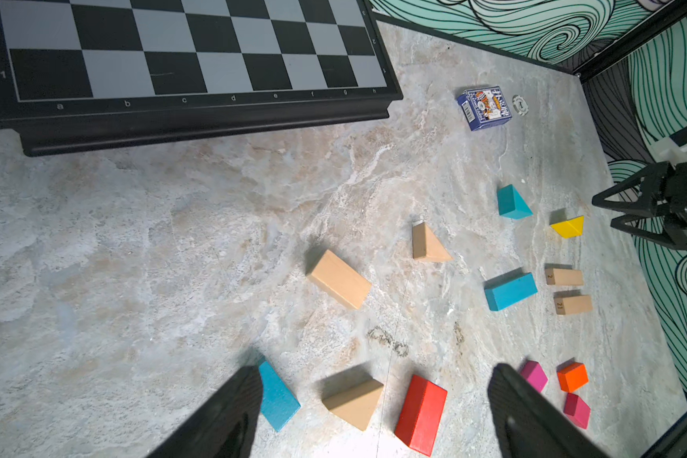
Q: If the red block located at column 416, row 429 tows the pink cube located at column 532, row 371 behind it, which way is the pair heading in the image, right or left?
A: Left.
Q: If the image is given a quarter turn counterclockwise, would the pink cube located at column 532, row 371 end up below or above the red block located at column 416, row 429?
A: Above.
